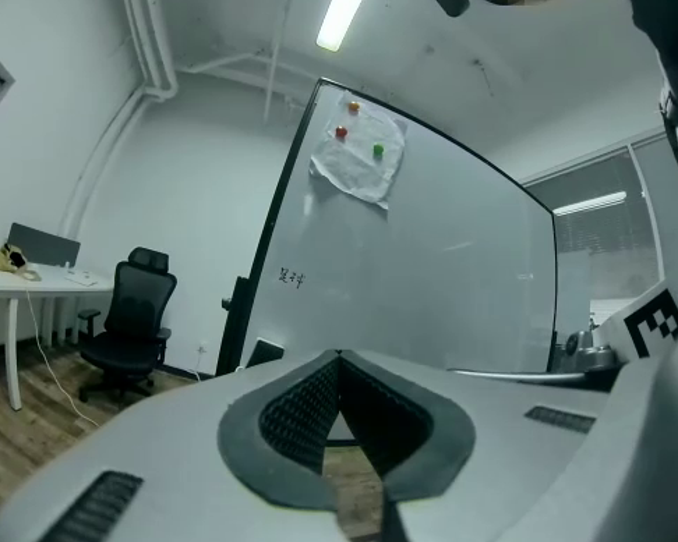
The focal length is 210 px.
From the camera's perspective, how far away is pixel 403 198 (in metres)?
0.486

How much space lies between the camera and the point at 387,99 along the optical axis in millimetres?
2154

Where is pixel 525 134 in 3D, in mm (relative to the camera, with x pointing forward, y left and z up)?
(1425, -1891, 1329)

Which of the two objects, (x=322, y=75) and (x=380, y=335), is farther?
(x=322, y=75)

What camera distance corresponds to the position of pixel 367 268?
17.67 inches

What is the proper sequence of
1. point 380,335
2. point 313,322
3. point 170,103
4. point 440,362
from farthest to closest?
1. point 170,103
2. point 440,362
3. point 380,335
4. point 313,322

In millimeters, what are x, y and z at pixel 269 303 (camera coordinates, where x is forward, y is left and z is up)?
(390, 131, -62)

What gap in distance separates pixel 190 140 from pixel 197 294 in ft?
5.415

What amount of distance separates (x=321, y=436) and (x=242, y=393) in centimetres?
4.9

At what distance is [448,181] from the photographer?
53.8cm

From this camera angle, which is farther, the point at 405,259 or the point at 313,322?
the point at 405,259

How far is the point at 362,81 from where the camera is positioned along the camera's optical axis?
194.9 cm

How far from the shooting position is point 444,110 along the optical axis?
2.094 metres

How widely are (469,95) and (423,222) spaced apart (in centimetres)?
268.3

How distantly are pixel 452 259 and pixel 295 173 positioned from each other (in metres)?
0.452

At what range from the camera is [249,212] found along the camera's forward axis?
197.3 cm

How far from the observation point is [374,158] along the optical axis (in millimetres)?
469

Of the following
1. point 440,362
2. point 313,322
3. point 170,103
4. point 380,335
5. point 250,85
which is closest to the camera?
point 313,322

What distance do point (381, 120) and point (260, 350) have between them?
63.3cm

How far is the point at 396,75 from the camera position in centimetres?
178.9

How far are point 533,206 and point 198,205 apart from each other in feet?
8.317

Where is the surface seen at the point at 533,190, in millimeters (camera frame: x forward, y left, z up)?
(1434, -1808, 704)
